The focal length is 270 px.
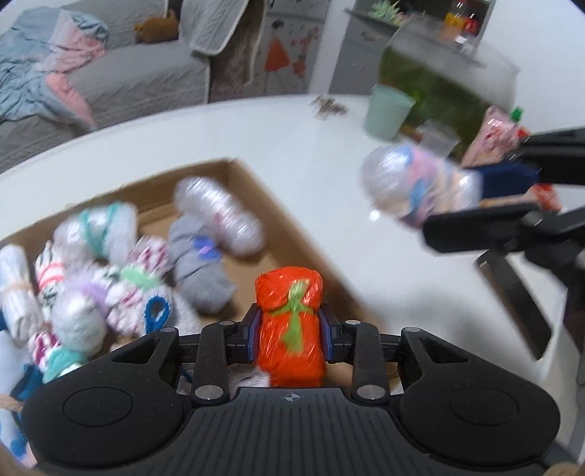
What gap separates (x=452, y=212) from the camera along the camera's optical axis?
8.5 cm

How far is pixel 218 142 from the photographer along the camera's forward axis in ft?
1.036

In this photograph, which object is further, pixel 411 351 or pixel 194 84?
pixel 194 84

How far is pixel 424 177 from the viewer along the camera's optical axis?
0.087m

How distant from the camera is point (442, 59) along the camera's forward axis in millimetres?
329

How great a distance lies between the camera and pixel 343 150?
357mm

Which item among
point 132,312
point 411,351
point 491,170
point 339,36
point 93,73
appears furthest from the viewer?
point 339,36

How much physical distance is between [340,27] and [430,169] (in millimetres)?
1387

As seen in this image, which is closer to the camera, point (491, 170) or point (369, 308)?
point (491, 170)

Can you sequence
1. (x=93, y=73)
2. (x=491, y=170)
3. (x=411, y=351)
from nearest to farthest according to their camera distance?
(x=411, y=351) → (x=491, y=170) → (x=93, y=73)

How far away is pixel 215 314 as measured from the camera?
17.4 centimetres

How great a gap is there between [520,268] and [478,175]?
307mm

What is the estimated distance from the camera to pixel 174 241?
16.1 cm

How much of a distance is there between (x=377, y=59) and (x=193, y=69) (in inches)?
30.14

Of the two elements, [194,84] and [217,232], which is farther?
[194,84]

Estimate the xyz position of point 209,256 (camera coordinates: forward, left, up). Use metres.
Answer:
(0.161, 0.050, -0.011)

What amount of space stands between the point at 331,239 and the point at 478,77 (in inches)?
14.91

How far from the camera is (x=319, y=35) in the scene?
1.131 metres

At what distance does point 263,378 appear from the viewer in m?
0.107

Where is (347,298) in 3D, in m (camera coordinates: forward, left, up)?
(0.157, -0.033, -0.035)

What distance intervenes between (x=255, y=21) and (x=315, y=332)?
1.069m

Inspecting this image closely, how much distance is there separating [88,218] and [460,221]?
21.3cm

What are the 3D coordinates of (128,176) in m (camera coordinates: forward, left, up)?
(0.250, 0.175, 0.067)
